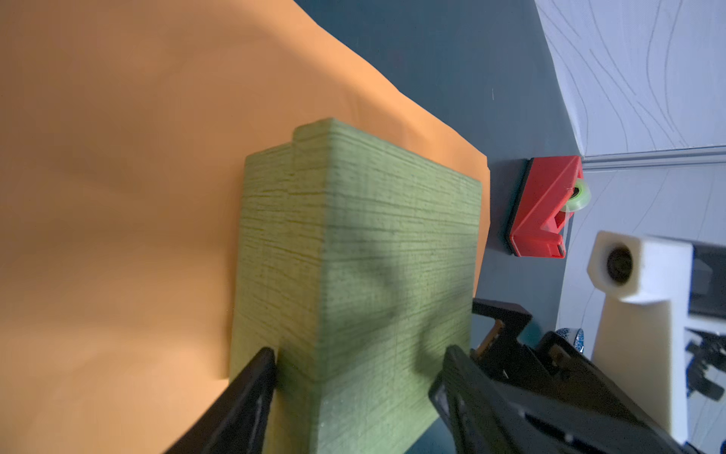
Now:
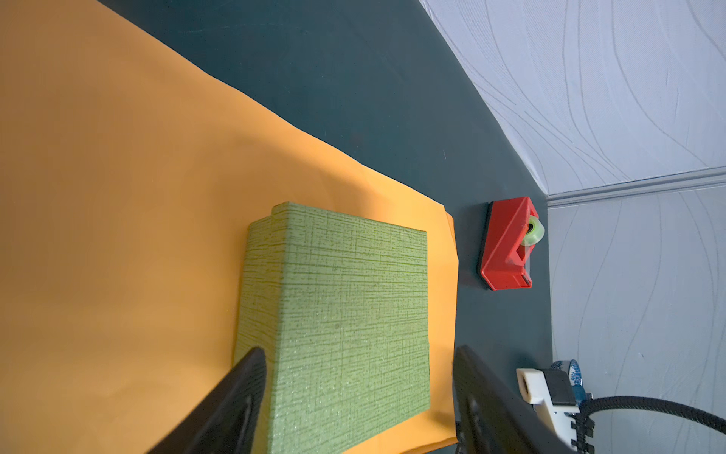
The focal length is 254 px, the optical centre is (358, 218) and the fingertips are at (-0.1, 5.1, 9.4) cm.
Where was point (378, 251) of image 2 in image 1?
[437, 207]
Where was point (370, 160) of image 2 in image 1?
[407, 87]
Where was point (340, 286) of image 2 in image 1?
[397, 258]
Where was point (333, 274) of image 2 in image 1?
[390, 241]
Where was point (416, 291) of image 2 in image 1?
[467, 258]
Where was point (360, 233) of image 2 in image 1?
[421, 181]
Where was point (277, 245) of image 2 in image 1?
[310, 195]
